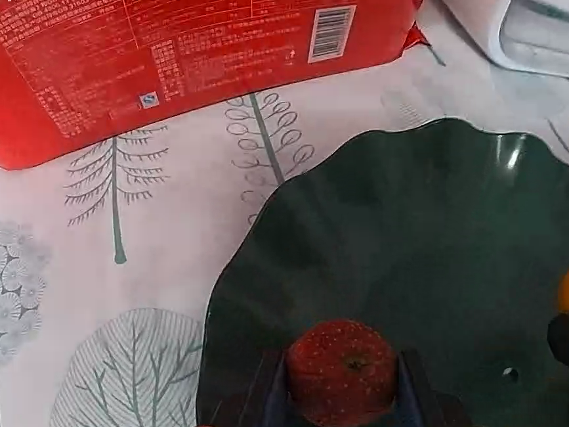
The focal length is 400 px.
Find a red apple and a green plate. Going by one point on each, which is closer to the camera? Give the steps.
Red apple: pixel (338, 364), depth: about 10.7 cm
Green plate: pixel (441, 234), depth: about 17.9 cm
Depths: 10.7 < 17.9
Closer to the camera: red apple
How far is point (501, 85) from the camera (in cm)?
24.6
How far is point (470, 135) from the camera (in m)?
0.19
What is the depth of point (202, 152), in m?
0.20
